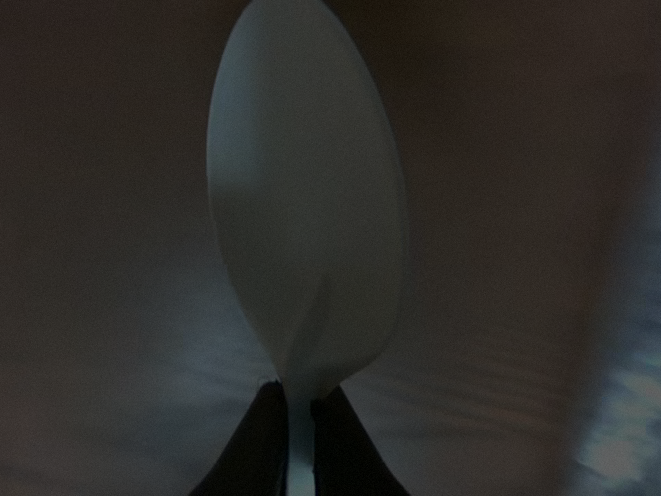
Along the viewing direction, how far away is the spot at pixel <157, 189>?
21.9 centimetres
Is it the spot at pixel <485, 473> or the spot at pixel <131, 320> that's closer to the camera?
the spot at pixel <131, 320>
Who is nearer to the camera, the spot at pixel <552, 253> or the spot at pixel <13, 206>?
the spot at pixel <13, 206>
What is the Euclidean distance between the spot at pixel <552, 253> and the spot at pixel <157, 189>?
21.0 centimetres
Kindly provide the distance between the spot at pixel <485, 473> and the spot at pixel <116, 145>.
26.8 centimetres
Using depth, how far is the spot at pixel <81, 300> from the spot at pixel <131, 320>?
2.7 centimetres
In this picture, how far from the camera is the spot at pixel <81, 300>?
22.2 centimetres
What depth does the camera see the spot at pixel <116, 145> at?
21.4 centimetres
